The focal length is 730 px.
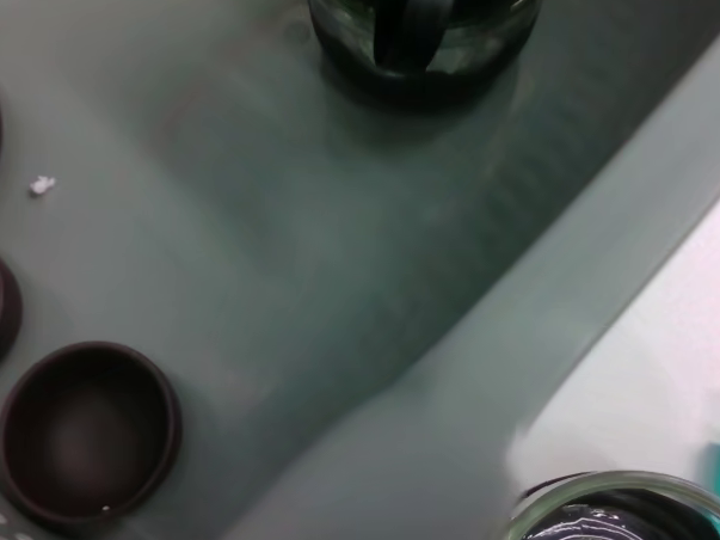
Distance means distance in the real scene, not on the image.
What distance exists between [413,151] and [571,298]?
0.180 metres

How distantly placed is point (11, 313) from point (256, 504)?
0.302 feet

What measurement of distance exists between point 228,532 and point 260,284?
0.247 ft

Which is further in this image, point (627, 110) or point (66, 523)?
point (627, 110)

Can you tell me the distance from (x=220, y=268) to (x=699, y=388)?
0.153 metres

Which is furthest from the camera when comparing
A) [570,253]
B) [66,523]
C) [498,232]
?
[498,232]

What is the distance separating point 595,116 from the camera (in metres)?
0.248

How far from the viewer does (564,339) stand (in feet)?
0.233

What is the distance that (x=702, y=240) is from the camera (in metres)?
0.237

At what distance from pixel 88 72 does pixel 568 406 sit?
198 mm

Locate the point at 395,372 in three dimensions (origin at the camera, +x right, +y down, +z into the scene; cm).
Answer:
(1.1, 3.2, 22.5)

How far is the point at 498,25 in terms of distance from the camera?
0.654ft

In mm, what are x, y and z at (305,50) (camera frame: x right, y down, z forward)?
(-20, -78, 259)

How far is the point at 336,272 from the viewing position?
235mm

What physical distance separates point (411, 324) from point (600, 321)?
0.158 meters

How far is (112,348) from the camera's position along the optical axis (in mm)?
205

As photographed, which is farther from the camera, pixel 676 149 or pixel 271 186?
pixel 271 186

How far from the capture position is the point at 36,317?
23.3 centimetres

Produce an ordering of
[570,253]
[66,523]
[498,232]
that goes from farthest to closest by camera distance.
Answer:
[498,232], [66,523], [570,253]

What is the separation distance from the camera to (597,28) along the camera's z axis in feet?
0.845

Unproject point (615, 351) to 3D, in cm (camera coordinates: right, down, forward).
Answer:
(7.9, 2.5, 22.8)

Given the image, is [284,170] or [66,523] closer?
[66,523]

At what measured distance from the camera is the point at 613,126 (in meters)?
0.247
